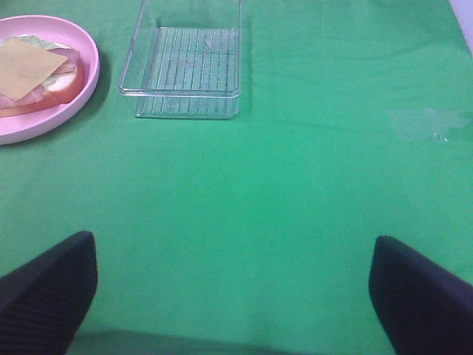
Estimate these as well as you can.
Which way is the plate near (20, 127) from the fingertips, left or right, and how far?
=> From here, 234 mm left.
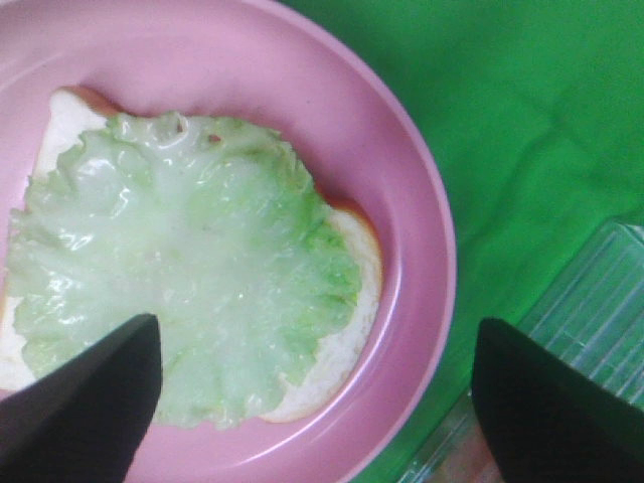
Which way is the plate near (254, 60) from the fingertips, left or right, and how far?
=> From here, 21 mm left.
